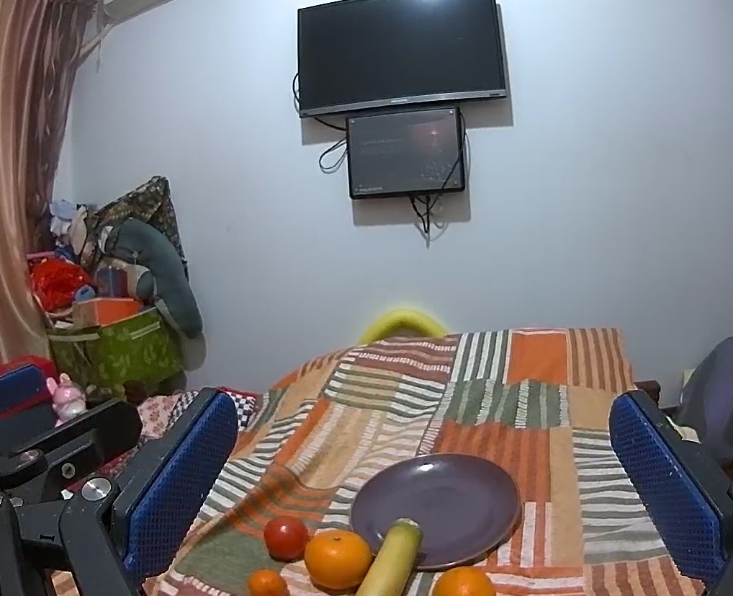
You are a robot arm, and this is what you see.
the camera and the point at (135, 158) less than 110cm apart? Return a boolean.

false

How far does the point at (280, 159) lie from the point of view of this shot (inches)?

about 63.0in

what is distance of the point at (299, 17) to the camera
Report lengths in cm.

about 139.8cm

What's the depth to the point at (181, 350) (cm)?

about 187.2cm

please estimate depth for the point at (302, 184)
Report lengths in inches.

about 62.9in

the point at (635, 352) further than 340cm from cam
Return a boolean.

false

